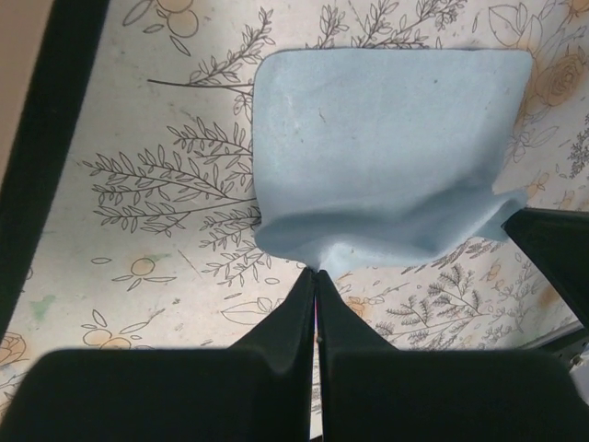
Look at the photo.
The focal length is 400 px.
Which is the more faraway one, the point at (433, 29) or the point at (400, 145)?
Options: the point at (433, 29) | the point at (400, 145)
Answer:
the point at (400, 145)
depth of the point at (432, 326)
Options: 5 in | 38 in | 20 in | 10 in
Answer:
10 in
Give the range difference of the point at (371, 316) relative to the point at (265, 168).
Options: 6 in | 1 in | 3 in | 13 in
Answer:
3 in
What depth does the camera see the point at (181, 25) at?
Options: 3 in | 1 in | 5 in
Answer:
5 in
How far is the point at (346, 209) away from the point at (181, 25)?
Options: 4 in | 2 in
Answer:
4 in
What depth does the camera see the point at (346, 209) at?
Options: 7 in | 14 in
Answer:
7 in
